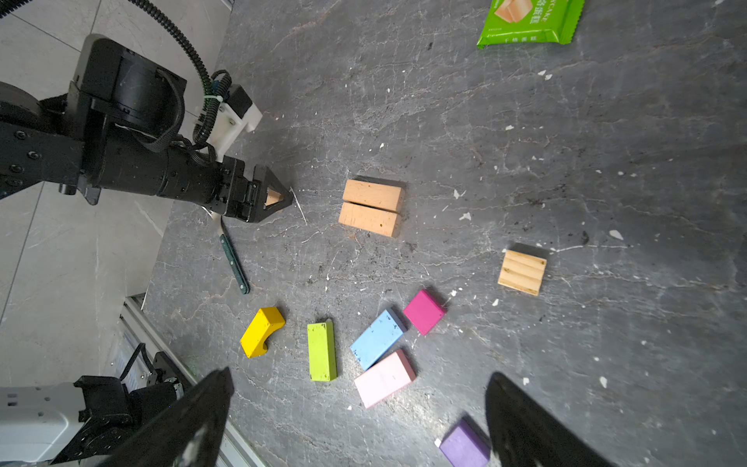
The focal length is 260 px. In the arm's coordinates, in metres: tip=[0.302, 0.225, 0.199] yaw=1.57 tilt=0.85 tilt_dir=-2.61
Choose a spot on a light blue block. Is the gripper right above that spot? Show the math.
Light blue block: at (385, 329)
Going straight down, the gripper lands at: (452, 330)
Offset right in the image ≈ -0.065 m
Offset up in the image ≈ -0.001 m
Image right, in the arm's axes = (cos(yaw), sin(yaw)) = (cos(1.57), sin(1.57)) = (0.001, 1.000)
Image up, in the arm's axes = (-sin(yaw), cos(yaw)) = (-1.000, 0.001)
Move = offset right · image right + offset up · image up = -0.065 · (0.001, 1.000) + (-0.001) · (-1.000, 0.001) = (0.001, -0.065) m
Target = tip + move = (0.302, 0.225) + (0.001, -0.065) = (0.303, 0.160) m
Length of the move = √(0.001² + (-0.065)²) = 0.065 m
Lined up (within 0.02 m)? 0.065 ≥ 0.02, so no
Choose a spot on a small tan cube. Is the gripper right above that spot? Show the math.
Small tan cube: at (522, 269)
Going straight down, the gripper lands at: (452, 330)
Offset right in the image ≈ 0.064 m
Offset up in the image ≈ 0.050 m
Image right, in the arm's axes = (cos(yaw), sin(yaw)) = (cos(1.57), sin(1.57)) = (0.001, 1.000)
Image up, in the arm's axes = (-sin(yaw), cos(yaw)) = (-1.000, 0.001)
Move = offset right · image right + offset up · image up = 0.064 · (0.001, 1.000) + 0.050 · (-1.000, 0.001) = (-0.050, 0.064) m
Target = tip + move = (0.302, 0.225) + (-0.050, 0.064) = (0.252, 0.289) m
Length of the move = √((-0.050)² + 0.064²) = 0.081 m
Lined up (within 0.02 m)? 0.081 ≥ 0.02, so no
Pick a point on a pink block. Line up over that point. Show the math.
Pink block: at (390, 375)
Going straight down, the gripper lands at: (452, 330)
Offset right in the image ≈ -0.061 m
Offset up in the image ≈ -0.041 m
Image right, in the arm's axes = (cos(yaw), sin(yaw)) = (cos(1.57), sin(1.57)) = (0.001, 1.000)
Image up, in the arm's axes = (-sin(yaw), cos(yaw)) = (-1.000, 0.001)
Move = offset right · image right + offset up · image up = -0.061 · (0.001, 1.000) + (-0.041) · (-1.000, 0.001) = (0.041, -0.061) m
Target = tip + move = (0.302, 0.225) + (0.041, -0.061) = (0.343, 0.164) m
Length of the move = √(0.041² + (-0.061)²) = 0.073 m
Already lined up (within 0.02 m)? 0.073 ≥ 0.02, so no
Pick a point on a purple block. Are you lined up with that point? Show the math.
Purple block: at (465, 450)
Going straight down, the gripper lands at: (452, 330)
Offset right in the image ≈ 0.006 m
Offset up in the image ≈ -0.088 m
Image right, in the arm's axes = (cos(yaw), sin(yaw)) = (cos(1.57), sin(1.57)) = (0.001, 1.000)
Image up, in the arm's axes = (-sin(yaw), cos(yaw)) = (-1.000, 0.001)
Move = offset right · image right + offset up · image up = 0.006 · (0.001, 1.000) + (-0.088) · (-1.000, 0.001) = (0.088, 0.006) m
Target = tip + move = (0.302, 0.225) + (0.088, 0.006) = (0.390, 0.231) m
Length of the move = √(0.088² + 0.006²) = 0.088 m
Lined up (within 0.02 m)? 0.088 ≥ 0.02, so no
